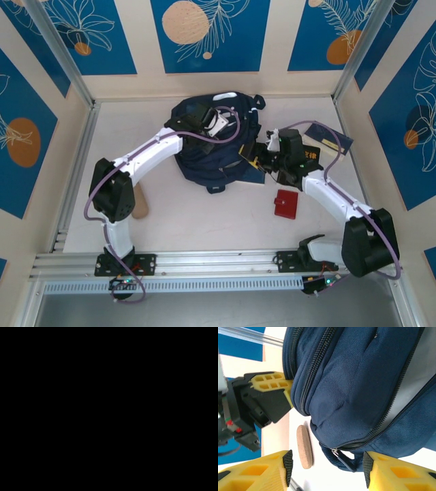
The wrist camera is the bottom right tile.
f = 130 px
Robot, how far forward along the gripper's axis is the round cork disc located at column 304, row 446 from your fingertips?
It's 29.2 centimetres.
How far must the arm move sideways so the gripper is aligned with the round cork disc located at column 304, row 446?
That's 8.3 centimetres left.
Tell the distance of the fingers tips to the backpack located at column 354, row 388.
6.0 centimetres.
